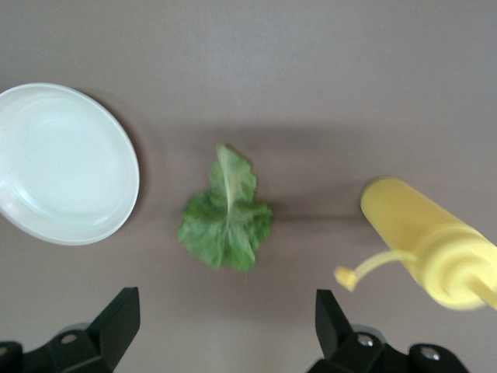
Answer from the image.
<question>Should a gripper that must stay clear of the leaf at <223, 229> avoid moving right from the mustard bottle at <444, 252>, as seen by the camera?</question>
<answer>no</answer>
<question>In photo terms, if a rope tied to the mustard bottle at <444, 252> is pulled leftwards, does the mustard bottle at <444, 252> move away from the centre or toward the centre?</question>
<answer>toward the centre</answer>
